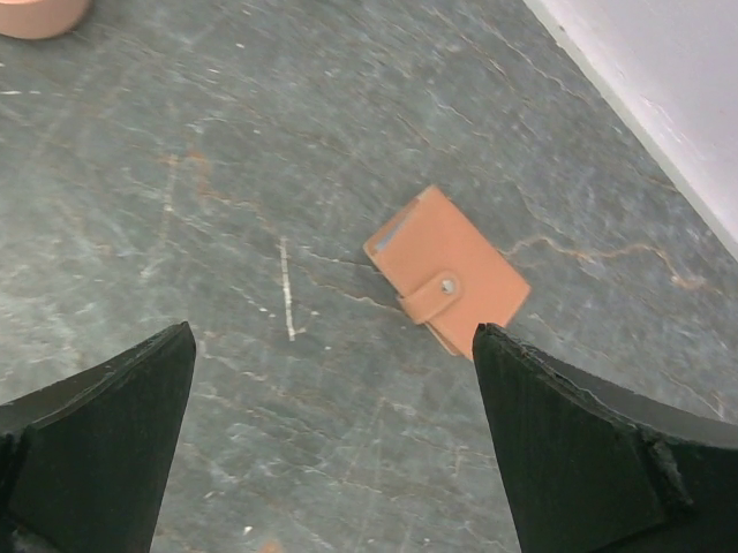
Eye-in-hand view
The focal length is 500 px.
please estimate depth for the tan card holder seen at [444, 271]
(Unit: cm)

Somewhere near 34.4 cm.

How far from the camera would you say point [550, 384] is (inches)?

Approximately 3.9 in.

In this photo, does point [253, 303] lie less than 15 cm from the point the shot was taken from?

no

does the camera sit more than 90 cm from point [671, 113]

no

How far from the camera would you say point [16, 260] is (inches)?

Depth: 11.1 in.

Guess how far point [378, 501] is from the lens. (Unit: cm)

Somewhere near 33.5 cm.

